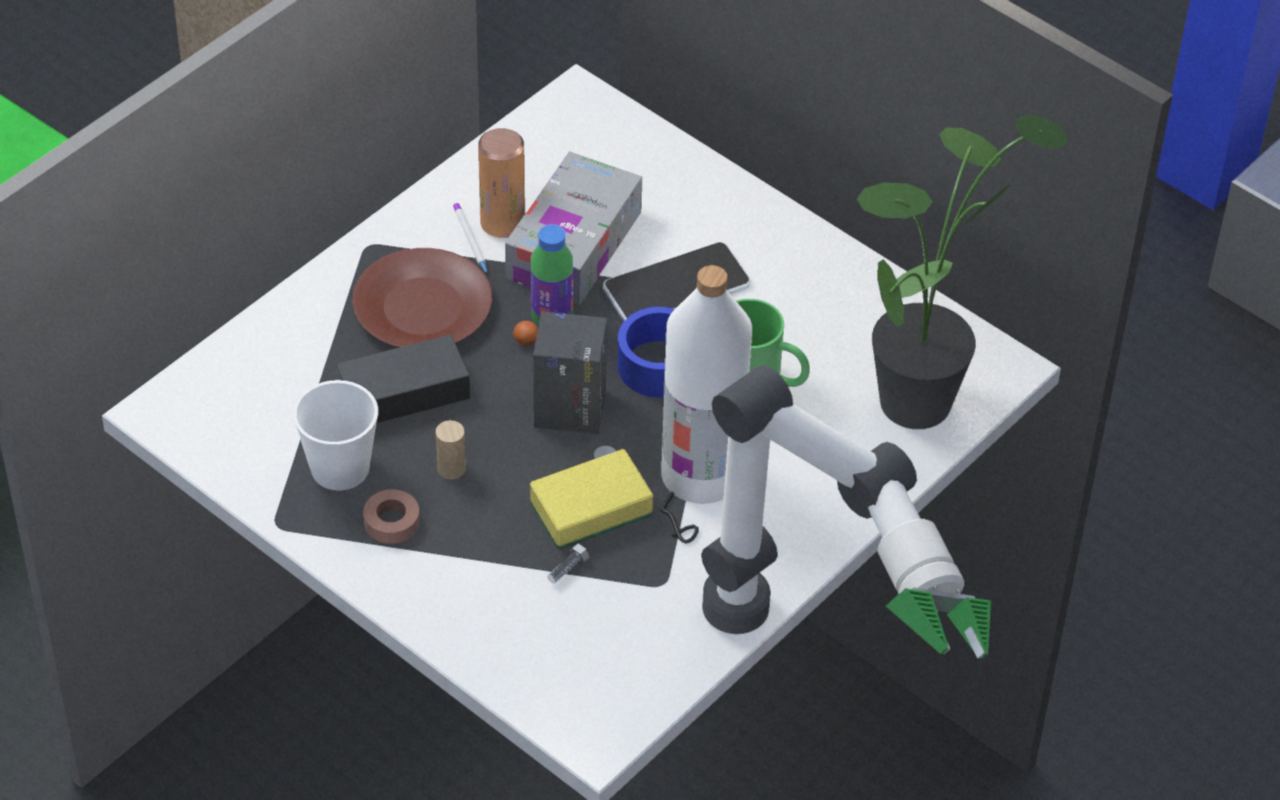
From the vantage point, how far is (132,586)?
3975mm

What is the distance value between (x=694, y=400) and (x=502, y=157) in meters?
0.447

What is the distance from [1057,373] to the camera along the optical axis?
11.382 feet

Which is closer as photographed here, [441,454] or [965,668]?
[441,454]

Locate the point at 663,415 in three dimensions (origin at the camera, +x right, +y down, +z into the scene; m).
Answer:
(0.025, 0.017, 3.283)

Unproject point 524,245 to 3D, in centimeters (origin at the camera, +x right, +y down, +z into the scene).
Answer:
(-13.1, -17.5, 349.1)

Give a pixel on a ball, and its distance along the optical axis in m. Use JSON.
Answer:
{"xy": [525, 333], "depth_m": 3.451}

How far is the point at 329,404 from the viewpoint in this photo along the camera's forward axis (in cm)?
332.3

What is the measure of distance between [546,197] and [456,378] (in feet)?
0.914

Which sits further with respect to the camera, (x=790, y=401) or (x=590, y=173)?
(x=590, y=173)

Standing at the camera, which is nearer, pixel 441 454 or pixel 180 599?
pixel 441 454

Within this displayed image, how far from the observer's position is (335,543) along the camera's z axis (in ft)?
10.763

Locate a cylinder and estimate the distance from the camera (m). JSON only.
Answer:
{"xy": [450, 449], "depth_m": 3.303}

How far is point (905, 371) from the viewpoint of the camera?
10.894ft

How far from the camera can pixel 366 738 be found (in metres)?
4.205

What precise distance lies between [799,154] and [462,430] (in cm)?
66.6

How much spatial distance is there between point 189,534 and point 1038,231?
47.84 inches

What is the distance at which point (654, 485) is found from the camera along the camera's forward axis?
3.341 metres

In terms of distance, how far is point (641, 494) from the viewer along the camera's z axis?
3286mm
